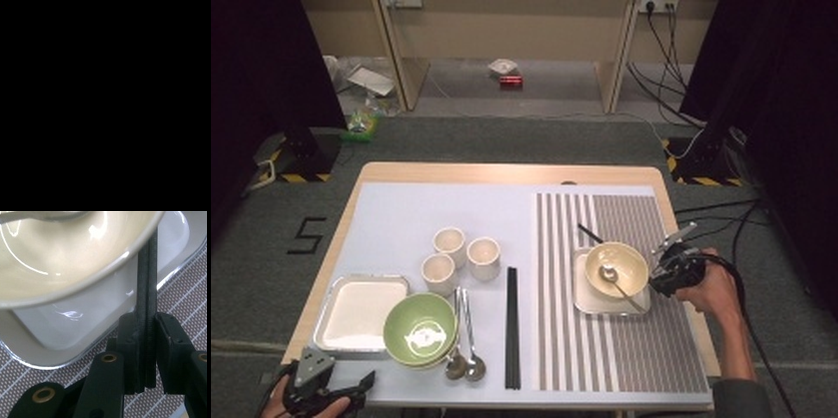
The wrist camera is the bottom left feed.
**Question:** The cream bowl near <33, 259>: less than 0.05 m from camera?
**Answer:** no

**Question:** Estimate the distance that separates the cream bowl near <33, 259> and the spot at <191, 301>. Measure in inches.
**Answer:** 4.3

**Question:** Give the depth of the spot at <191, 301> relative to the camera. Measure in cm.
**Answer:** 12.6

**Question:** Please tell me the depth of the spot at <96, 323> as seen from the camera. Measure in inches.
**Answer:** 5.1

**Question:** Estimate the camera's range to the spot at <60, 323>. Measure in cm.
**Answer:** 13.2

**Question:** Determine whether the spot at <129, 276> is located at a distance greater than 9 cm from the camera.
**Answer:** yes

